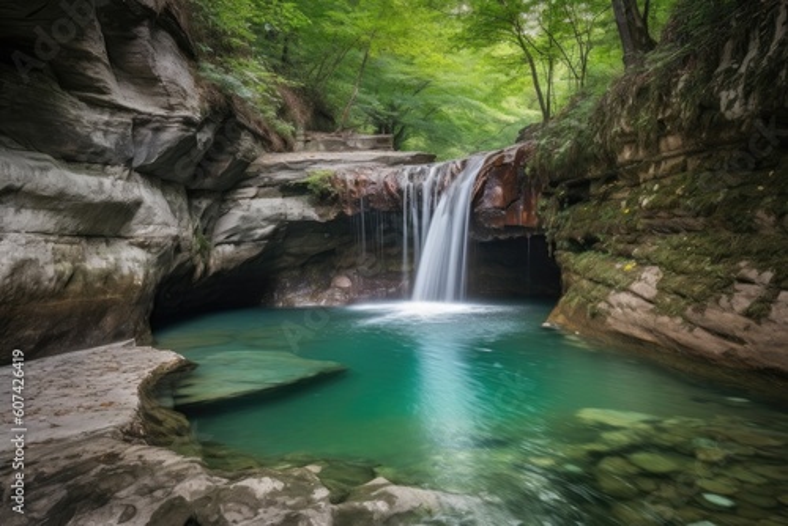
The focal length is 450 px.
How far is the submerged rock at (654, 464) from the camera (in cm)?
318.2
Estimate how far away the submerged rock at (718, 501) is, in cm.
267.2
